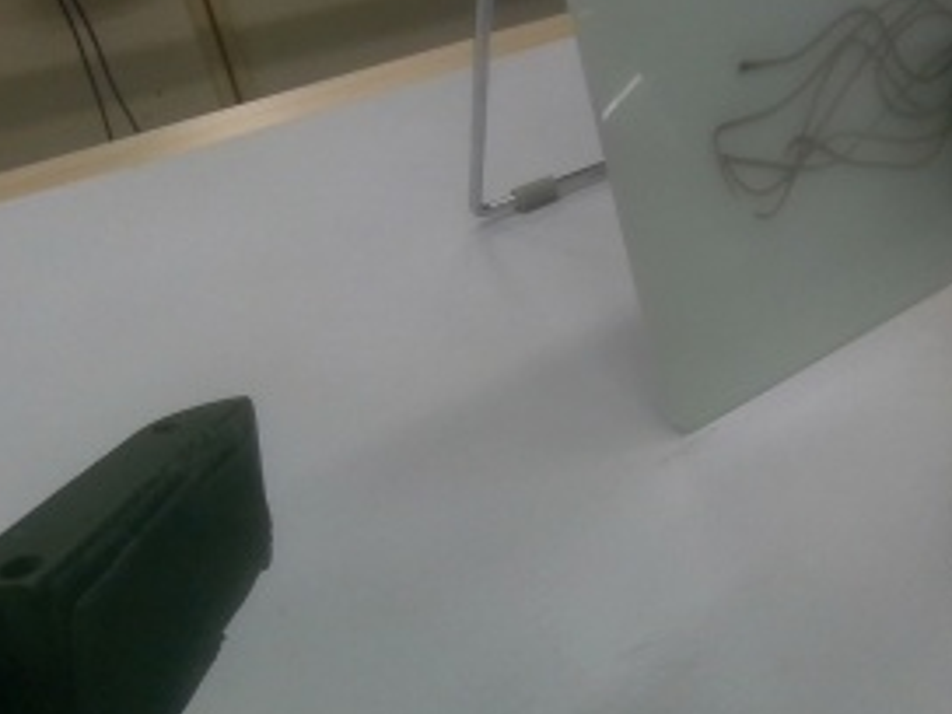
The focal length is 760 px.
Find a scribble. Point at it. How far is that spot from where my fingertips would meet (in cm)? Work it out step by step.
Where the fingertips would meet: at (608, 421), depth ~ 11.2 cm
Scribble: at (901, 71), depth ~ 22.6 cm
Ahead = object depth - fingertip depth = 22.6 - 11.2 = 11.4 cm
Right of the fingertips ~ 9.9 cm
Down from the fingertips ~ -9.8 cm
Distance = sqrt(ahead**2 + right**2 + down**2) = sqrt(11.4**2 + 9.9**2 + (-9.8)**2) = 18.0 cm
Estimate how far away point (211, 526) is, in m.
0.076
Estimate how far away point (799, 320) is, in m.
0.227
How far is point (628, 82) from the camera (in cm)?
18.2
